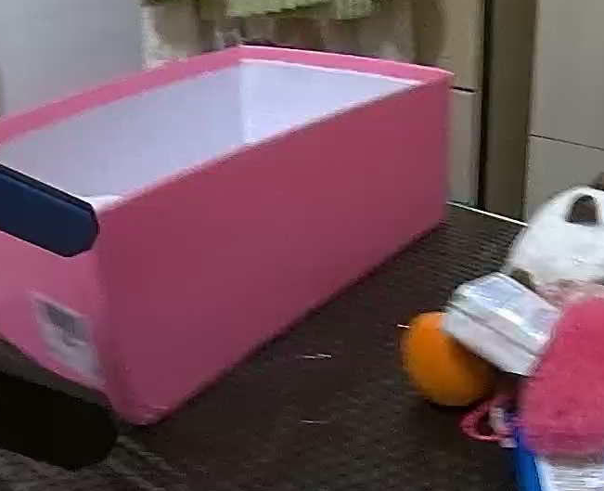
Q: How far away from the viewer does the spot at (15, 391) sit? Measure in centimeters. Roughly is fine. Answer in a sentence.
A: In this image, the depth of the spot at (15, 391) is roughly 12 cm.
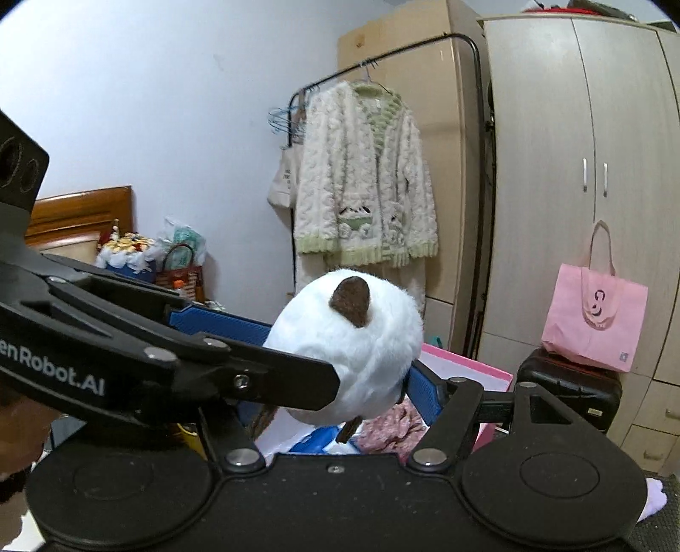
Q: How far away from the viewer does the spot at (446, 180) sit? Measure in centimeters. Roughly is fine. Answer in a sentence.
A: In this image, the depth of the spot at (446, 180) is roughly 115 cm.
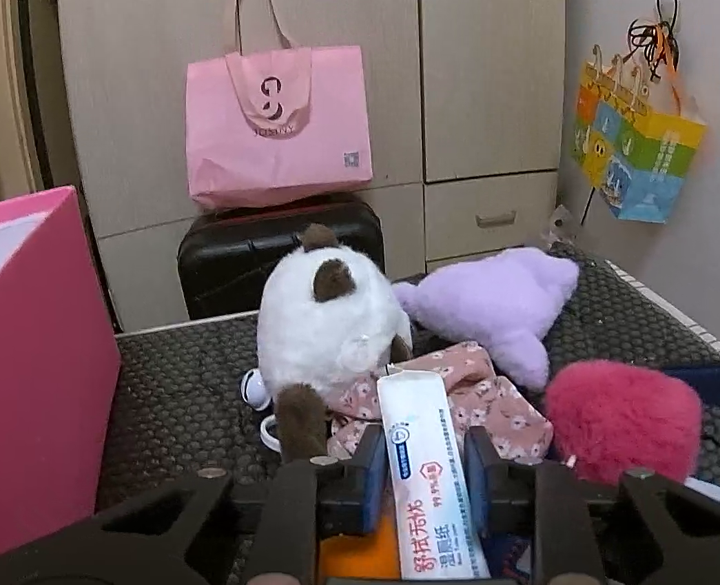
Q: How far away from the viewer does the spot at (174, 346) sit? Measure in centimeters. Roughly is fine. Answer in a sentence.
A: In this image, the depth of the spot at (174, 346) is roughly 31 cm.
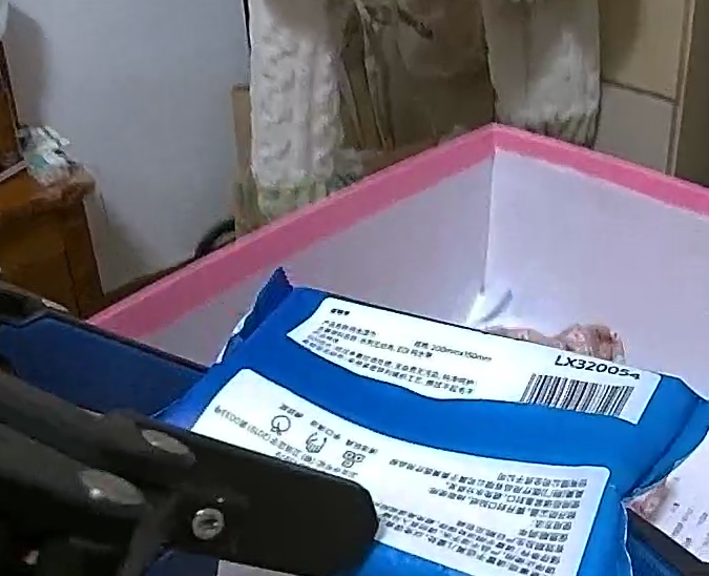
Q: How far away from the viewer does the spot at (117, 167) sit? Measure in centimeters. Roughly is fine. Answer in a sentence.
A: In this image, the depth of the spot at (117, 167) is roughly 147 cm.
